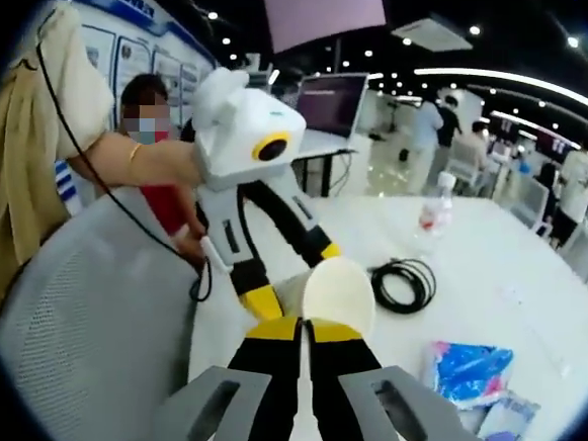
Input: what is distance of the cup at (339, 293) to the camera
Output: 13.8 cm from the camera.
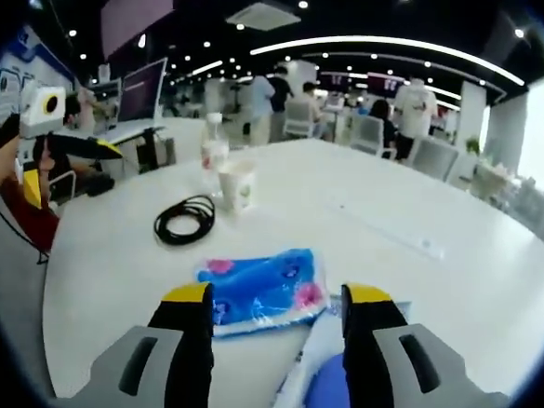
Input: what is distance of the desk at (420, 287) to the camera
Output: 20.1 cm from the camera.
